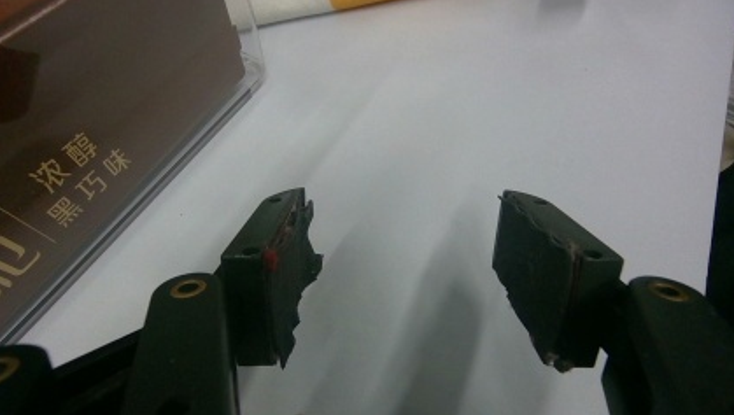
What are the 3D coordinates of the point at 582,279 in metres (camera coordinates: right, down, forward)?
(0.038, 0.013, 0.066)

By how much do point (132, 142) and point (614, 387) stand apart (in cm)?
12.7

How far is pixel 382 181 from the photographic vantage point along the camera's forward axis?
0.135m

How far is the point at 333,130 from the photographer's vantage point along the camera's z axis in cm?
14.5

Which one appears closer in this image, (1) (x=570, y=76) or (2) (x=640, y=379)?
(2) (x=640, y=379)

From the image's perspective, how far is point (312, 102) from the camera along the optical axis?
0.151 meters

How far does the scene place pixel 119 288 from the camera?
112mm

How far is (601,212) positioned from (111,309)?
0.161 m

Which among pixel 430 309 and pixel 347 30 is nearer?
pixel 430 309

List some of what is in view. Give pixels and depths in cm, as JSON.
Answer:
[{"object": "brown box", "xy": [102, 128], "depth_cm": 9.8}]

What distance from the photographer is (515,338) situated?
11.1 centimetres

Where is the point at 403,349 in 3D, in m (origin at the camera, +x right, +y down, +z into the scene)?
(0.011, 0.041, 0.108)

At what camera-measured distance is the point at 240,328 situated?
0.226 feet

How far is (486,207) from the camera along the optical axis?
0.434 ft

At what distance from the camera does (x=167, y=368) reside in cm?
4.9

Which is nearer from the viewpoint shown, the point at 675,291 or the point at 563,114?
the point at 675,291

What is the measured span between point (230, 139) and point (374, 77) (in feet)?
0.210

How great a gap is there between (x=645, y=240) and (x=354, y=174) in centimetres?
10.3
